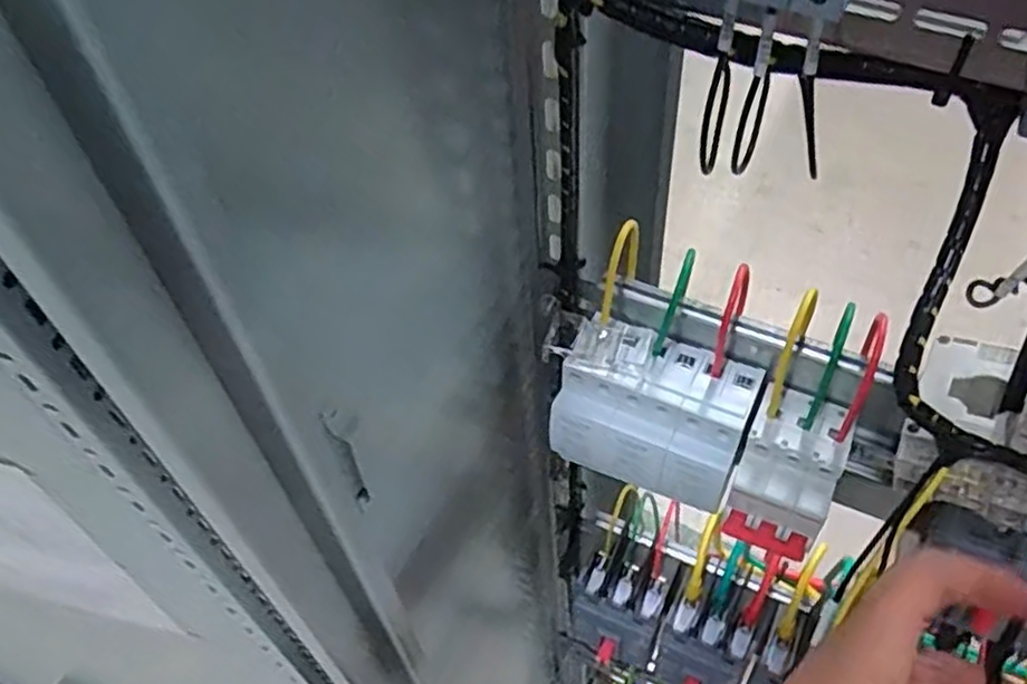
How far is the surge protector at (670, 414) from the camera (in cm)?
47.0
